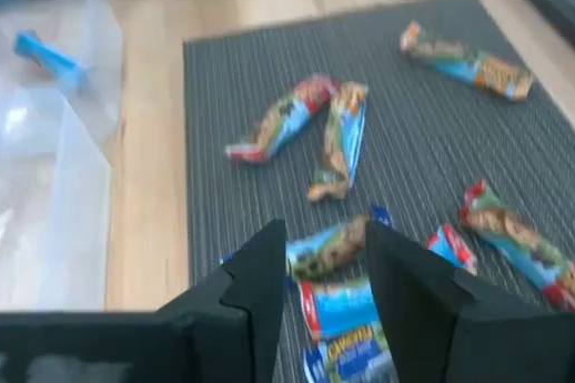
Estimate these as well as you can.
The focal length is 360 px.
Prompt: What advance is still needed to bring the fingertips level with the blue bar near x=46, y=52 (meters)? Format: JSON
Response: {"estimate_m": 0.333}

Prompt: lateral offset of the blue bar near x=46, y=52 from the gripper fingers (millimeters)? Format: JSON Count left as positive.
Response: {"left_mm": 291}

